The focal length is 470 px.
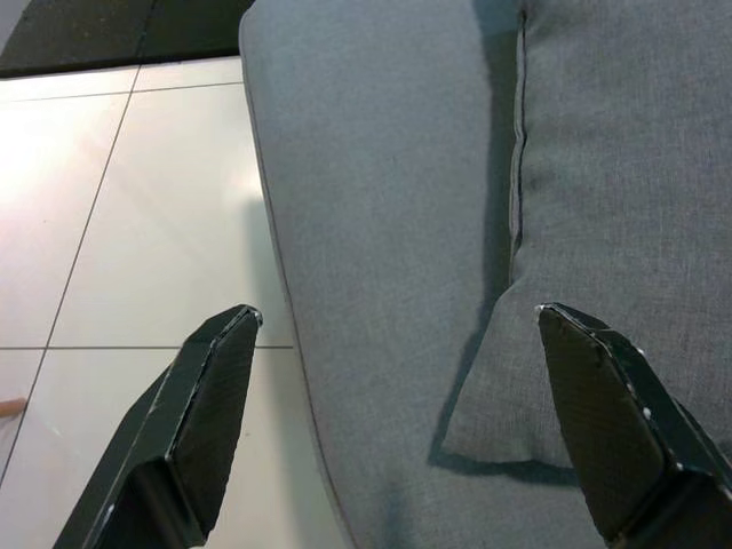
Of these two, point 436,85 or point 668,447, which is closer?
point 668,447

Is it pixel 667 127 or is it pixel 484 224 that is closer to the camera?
pixel 667 127

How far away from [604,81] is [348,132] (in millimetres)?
174

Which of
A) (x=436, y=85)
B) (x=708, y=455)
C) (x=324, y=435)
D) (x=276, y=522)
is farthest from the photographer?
(x=276, y=522)

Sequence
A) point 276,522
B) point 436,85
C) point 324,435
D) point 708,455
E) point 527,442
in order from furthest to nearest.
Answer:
point 276,522
point 436,85
point 324,435
point 527,442
point 708,455

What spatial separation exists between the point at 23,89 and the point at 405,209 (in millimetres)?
1073

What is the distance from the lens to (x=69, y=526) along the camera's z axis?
60 millimetres

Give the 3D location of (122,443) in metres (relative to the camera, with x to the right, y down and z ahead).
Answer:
(-0.037, 0.026, 0.069)

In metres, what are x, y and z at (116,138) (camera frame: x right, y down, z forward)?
(-0.485, -0.254, 0.888)

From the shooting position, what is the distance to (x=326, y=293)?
0.295 meters

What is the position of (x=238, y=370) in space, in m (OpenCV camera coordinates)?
(-0.027, 0.021, 0.097)

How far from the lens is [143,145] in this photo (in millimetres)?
866

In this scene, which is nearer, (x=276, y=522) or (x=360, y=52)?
(x=360, y=52)

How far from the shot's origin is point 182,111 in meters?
0.886

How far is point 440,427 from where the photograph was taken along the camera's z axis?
0.239m

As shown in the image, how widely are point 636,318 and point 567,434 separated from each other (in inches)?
5.08

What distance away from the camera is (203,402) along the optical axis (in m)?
0.079

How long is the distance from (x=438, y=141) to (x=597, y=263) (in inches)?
5.90

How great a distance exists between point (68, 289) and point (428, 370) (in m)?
0.723

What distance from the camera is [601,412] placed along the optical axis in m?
0.084

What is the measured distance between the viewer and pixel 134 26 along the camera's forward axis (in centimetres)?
100.6

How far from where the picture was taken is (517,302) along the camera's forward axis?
9.32 inches
